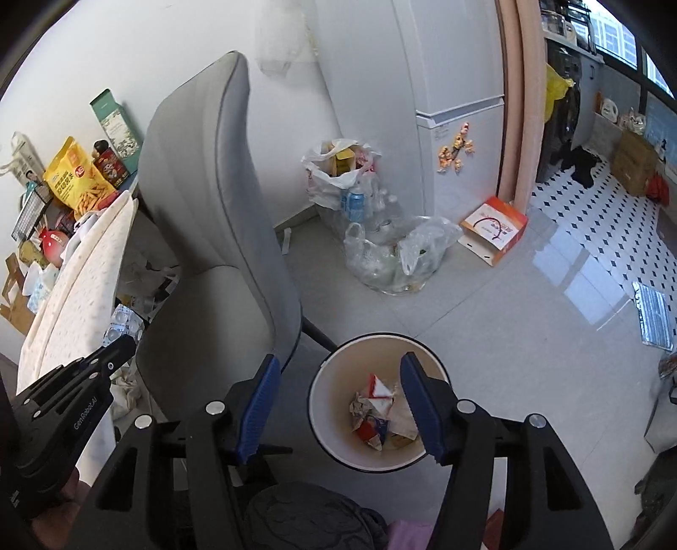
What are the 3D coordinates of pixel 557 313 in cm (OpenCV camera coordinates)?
(84.4, 8.9, 73.2)

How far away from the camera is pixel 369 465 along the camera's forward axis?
35.8 cm

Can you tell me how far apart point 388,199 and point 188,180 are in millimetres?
720

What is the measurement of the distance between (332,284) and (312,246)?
0.257 m

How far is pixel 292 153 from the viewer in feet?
3.350

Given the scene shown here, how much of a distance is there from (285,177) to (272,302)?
88.0 cm

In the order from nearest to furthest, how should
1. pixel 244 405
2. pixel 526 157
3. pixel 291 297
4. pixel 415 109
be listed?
pixel 244 405
pixel 291 297
pixel 415 109
pixel 526 157

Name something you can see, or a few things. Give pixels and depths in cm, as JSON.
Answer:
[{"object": "bin", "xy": [326, 427], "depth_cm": 43.3}, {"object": "fridge", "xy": [457, 127], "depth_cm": 61.0}]

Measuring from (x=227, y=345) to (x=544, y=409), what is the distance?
3.145 feet

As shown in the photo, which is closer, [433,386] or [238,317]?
[433,386]

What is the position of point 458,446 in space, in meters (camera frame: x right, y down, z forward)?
(0.036, 0.047, 0.061)

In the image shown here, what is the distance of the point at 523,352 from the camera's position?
714 mm

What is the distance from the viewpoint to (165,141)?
0.413 meters

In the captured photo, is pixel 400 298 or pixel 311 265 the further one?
pixel 311 265

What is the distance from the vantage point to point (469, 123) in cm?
62.2

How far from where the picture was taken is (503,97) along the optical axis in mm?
606

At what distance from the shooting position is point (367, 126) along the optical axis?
0.811 metres

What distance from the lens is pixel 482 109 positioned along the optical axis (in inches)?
23.78
